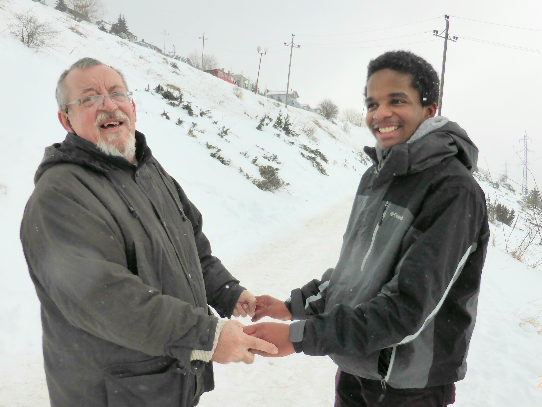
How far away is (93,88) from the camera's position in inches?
73.1

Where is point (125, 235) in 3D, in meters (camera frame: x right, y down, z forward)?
(-0.63, 0.14, 1.52)

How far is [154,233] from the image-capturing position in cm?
162

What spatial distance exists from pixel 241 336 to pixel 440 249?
92cm

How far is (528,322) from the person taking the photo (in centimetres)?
421

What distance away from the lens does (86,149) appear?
1635 mm

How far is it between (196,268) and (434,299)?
1.25 meters

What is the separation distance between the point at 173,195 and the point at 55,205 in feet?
2.47

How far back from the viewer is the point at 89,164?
156 centimetres

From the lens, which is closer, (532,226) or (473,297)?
(473,297)

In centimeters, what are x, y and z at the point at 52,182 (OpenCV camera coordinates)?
(-89, -9, 145)

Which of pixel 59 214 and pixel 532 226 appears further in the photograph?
pixel 532 226

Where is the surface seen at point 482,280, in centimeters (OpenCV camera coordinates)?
(354, 128, 551)

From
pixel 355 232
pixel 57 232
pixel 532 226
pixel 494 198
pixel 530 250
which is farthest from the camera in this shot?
pixel 494 198

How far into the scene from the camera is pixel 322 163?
55.6ft

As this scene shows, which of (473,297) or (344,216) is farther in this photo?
(344,216)

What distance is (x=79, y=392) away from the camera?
59.6 inches

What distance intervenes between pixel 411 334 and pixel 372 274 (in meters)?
0.28

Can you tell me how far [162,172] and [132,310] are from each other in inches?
42.1

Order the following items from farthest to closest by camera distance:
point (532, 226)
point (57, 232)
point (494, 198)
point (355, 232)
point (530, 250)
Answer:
point (494, 198), point (532, 226), point (530, 250), point (355, 232), point (57, 232)

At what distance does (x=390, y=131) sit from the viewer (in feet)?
5.20

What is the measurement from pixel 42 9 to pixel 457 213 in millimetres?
22577

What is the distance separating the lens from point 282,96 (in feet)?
162
